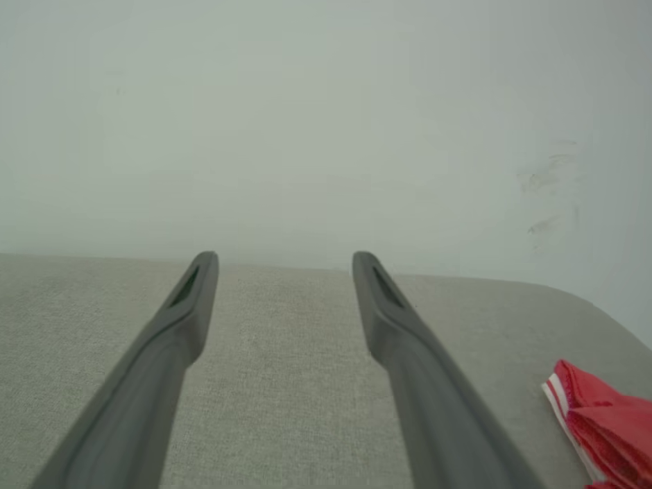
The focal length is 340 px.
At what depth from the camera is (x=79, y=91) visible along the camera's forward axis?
1.836 ft

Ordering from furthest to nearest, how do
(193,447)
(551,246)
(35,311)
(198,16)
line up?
(551,246), (198,16), (35,311), (193,447)

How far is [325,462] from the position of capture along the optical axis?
22.4 cm

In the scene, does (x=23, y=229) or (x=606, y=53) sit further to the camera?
(x=23, y=229)

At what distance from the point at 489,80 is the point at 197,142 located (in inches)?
19.20

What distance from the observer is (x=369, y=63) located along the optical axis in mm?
538

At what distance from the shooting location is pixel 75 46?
20.91 inches

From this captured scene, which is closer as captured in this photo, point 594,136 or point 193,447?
point 193,447

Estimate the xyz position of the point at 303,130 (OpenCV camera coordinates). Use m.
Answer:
(-0.039, -0.196, 0.579)

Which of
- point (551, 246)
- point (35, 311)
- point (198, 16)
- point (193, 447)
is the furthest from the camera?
point (551, 246)

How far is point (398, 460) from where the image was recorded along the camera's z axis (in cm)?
23.2

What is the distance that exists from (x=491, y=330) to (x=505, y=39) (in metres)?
0.43

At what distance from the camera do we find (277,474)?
21.3 centimetres

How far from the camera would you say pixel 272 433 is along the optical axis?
0.778 ft

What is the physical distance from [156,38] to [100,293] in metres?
0.43

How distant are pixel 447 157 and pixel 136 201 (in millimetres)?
583

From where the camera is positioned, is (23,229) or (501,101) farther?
(23,229)

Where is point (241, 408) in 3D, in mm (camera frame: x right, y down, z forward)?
(-64, 125, 254)

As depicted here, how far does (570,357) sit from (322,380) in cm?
24.3

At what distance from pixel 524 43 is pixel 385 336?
0.61 m

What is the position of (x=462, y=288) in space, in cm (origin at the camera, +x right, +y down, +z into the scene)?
(17.5, 5.7, 46.5)

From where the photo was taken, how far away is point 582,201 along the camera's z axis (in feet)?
2.02

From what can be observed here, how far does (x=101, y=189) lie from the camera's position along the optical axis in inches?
24.86
